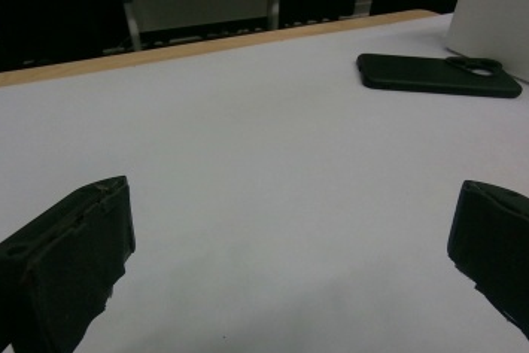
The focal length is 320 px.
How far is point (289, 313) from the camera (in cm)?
16.0
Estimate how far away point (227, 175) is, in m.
0.235
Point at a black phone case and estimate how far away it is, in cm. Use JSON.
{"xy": [464, 76], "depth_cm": 35.0}
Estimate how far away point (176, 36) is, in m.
2.024
